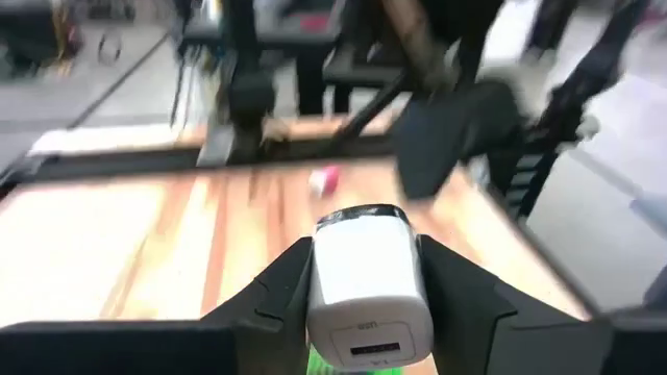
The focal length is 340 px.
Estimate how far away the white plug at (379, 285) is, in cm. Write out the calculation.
Actual span: about 2.6 cm
Endpoints: (309, 295), (422, 280)
Span in the image = sqrt((422 - 309)^2 + (295 - 280)^2) = 114 px
Depth = focal length * actual span / span in the image = 340 * 2.6 / 114 = 7.8 cm
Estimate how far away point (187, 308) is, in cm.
35.5
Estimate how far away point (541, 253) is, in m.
0.426
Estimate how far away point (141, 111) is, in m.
2.808
